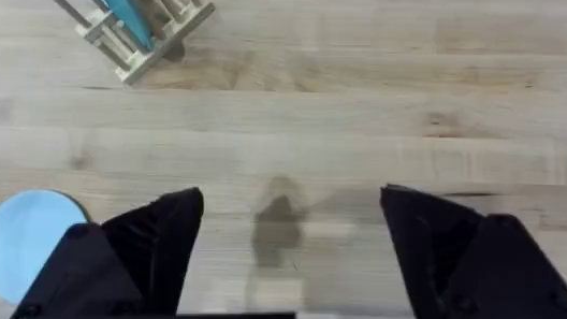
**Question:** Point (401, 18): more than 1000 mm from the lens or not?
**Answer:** no

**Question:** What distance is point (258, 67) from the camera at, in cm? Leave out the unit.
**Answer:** 42.6

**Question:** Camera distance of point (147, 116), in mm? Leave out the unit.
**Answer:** 424

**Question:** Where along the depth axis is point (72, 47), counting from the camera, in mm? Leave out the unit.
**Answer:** 441

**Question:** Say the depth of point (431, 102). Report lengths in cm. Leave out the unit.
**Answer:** 41.0

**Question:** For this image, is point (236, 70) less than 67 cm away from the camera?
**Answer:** yes

